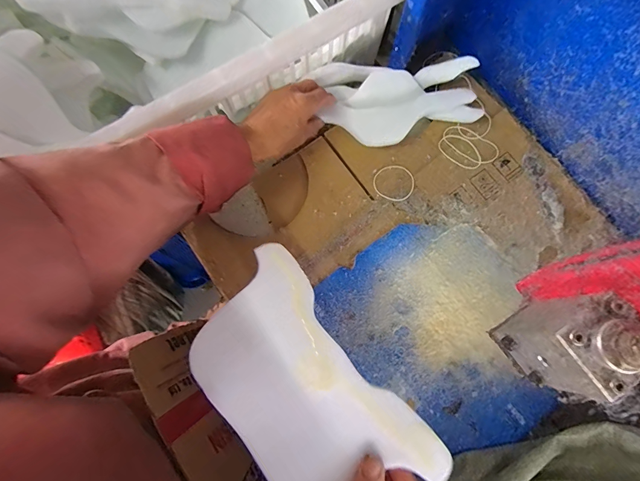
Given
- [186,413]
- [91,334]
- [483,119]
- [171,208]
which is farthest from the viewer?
[91,334]

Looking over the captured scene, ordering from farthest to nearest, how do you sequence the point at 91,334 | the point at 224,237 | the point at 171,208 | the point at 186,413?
the point at 91,334, the point at 224,237, the point at 186,413, the point at 171,208

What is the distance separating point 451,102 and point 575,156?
18.4cm

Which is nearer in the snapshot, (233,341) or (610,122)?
(233,341)

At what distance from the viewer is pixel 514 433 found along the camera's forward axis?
1.402 ft

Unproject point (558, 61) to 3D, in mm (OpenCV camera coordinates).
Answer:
(292, -219, 432)

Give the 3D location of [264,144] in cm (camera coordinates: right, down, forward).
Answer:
(-6.6, -11.4, 42.0)

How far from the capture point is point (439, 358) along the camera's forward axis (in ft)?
1.475

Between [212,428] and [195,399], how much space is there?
39 millimetres

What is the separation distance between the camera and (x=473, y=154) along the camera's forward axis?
51.4 centimetres

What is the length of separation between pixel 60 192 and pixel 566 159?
60.4 centimetres

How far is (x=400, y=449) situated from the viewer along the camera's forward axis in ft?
0.998

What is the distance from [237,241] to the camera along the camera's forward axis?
0.477 metres

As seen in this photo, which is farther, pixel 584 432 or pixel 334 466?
pixel 584 432

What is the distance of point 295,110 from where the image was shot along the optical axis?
42.3 centimetres

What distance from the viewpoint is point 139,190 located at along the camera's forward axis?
328mm

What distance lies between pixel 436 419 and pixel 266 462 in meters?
0.228

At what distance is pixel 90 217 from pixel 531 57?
0.543 meters

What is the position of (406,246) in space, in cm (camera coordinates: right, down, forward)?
(11.7, 0.8, 48.0)

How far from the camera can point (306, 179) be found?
509 millimetres

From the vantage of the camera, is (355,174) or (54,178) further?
(355,174)

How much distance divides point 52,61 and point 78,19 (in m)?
0.078

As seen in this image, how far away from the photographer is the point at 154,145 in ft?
1.147
